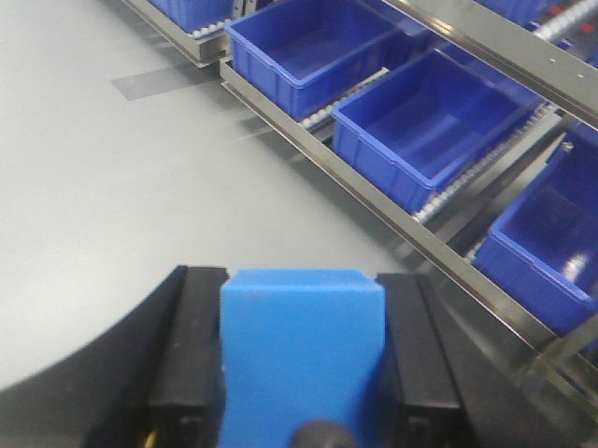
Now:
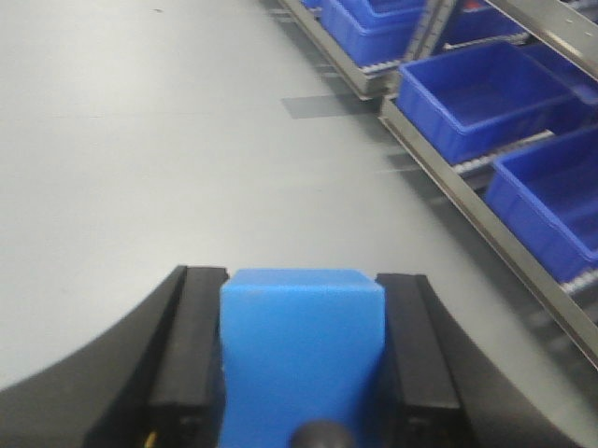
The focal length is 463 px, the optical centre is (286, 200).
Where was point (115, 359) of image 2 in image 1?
on the gripper
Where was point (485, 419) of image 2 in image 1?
on the gripper
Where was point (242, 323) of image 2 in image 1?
moved
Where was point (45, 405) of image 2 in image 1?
on the gripper
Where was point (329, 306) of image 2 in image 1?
moved
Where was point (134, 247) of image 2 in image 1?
[123, 259]
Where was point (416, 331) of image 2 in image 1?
on the gripper
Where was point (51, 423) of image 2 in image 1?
on the gripper
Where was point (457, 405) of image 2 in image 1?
on the gripper
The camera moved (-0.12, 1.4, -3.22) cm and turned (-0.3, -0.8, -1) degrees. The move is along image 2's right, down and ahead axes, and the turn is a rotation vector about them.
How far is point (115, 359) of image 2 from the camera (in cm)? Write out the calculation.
Match in image 1: it moves with the camera, so can't triangulate
Depth ≈ 8.1 cm
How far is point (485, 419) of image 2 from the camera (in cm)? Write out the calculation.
Match in image 1: it moves with the camera, so can't triangulate
Depth ≈ 7.2 cm
